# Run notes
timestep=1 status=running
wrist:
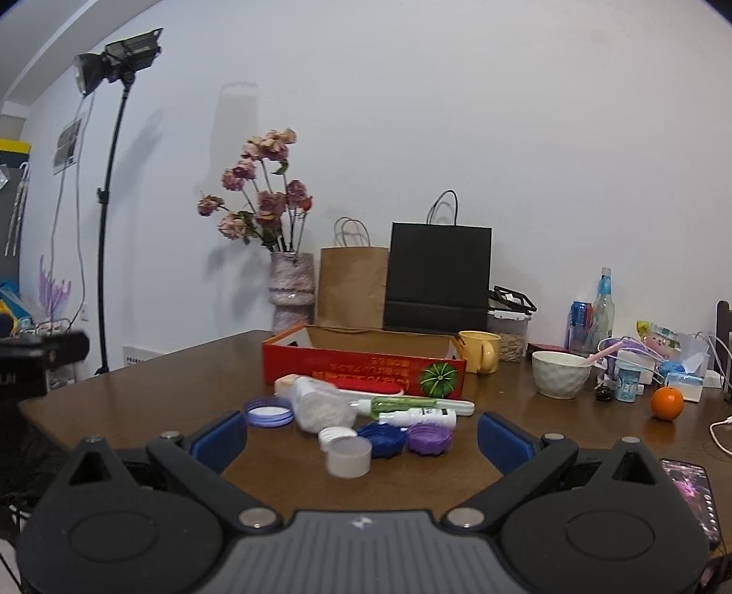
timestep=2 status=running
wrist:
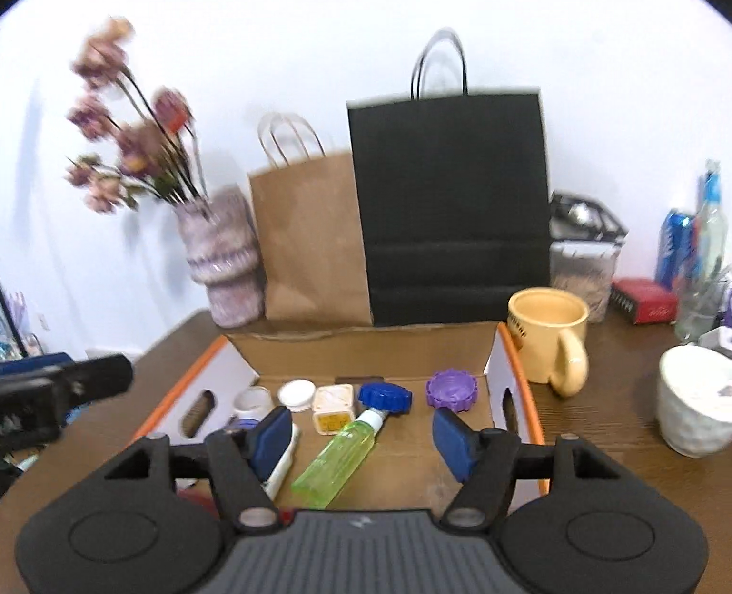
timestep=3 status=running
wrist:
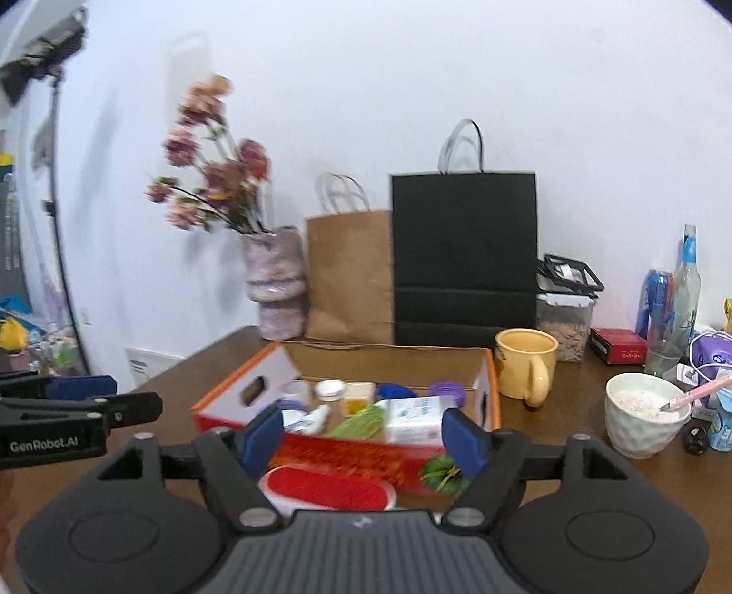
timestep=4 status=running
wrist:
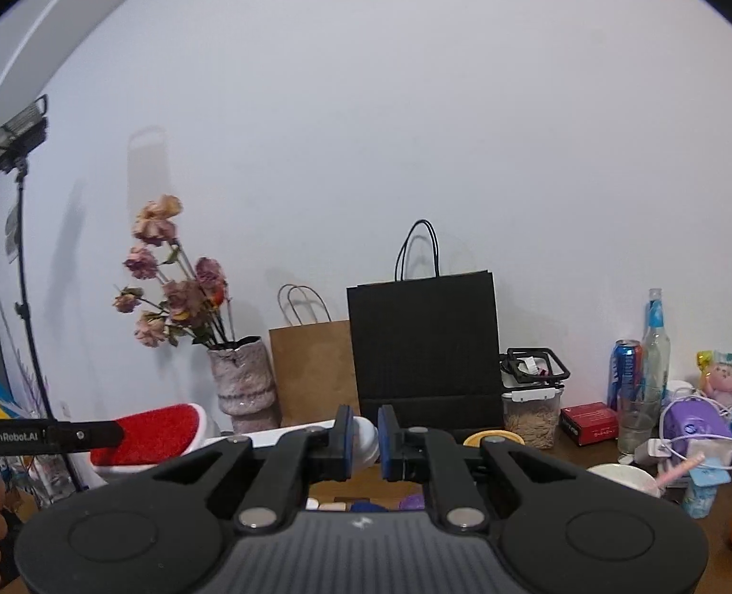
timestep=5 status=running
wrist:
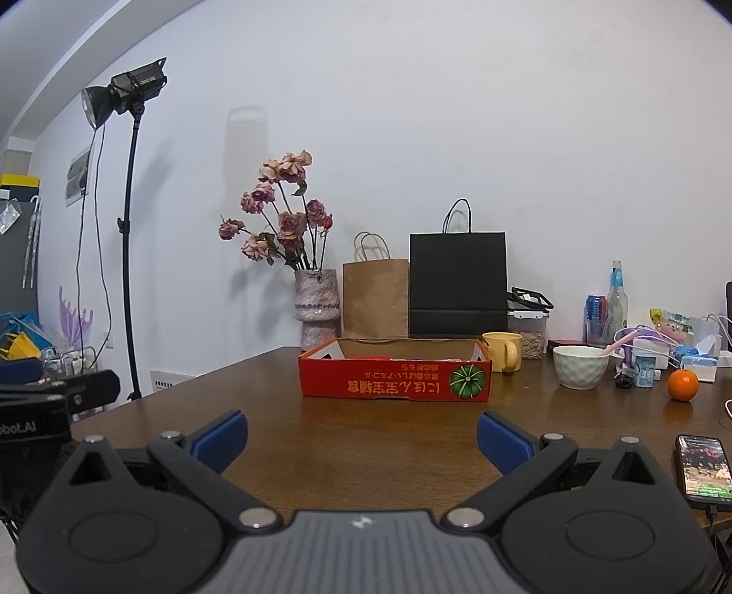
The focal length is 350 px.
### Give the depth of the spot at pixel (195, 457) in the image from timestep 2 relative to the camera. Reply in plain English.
Measured from the camera, the spot at pixel (195, 457) in the image from timestep 2 is 7.9 cm away.

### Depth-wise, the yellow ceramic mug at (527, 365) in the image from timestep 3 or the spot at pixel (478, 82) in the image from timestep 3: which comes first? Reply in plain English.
Of the yellow ceramic mug at (527, 365) in the image from timestep 3 and the spot at pixel (478, 82) in the image from timestep 3, the camera is closer to the yellow ceramic mug at (527, 365) in the image from timestep 3.

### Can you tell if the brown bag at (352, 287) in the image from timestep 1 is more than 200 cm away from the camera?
No

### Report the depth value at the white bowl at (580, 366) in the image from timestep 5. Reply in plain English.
Looking through the camera, the white bowl at (580, 366) in the image from timestep 5 is about 54.2 cm away.

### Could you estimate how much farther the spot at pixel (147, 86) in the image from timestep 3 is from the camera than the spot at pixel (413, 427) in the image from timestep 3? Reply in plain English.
The distance from the camera to the spot at pixel (147, 86) in the image from timestep 3 minus the distance to the spot at pixel (413, 427) in the image from timestep 3 comes out to 48.9 cm.

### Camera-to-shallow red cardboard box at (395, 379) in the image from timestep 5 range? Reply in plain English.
Seen from the camera, the shallow red cardboard box at (395, 379) in the image from timestep 5 lies at a depth of 56.3 cm.

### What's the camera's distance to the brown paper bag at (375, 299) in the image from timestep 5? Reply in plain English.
From the look of it, the brown paper bag at (375, 299) in the image from timestep 5 is 98.5 cm from the camera.

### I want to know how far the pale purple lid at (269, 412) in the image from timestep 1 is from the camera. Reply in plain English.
The pale purple lid at (269, 412) in the image from timestep 1 is at a depth of 41.7 cm.

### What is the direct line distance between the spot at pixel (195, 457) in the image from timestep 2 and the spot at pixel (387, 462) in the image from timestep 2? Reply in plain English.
Going straight from the spot at pixel (195, 457) in the image from timestep 2 to the spot at pixel (387, 462) in the image from timestep 2 covers 24.3 cm.

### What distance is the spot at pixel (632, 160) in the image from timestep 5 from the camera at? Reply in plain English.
The spot at pixel (632, 160) in the image from timestep 5 sits 78.5 cm from the camera.

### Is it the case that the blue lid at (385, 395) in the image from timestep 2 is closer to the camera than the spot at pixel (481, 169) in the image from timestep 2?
Yes

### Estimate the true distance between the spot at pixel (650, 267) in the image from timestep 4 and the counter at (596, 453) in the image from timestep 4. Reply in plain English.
Straight-line distance, the spot at pixel (650, 267) in the image from timestep 4 to the counter at (596, 453) in the image from timestep 4: 37.2 cm.

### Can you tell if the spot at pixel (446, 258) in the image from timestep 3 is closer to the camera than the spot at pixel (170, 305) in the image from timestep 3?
Yes

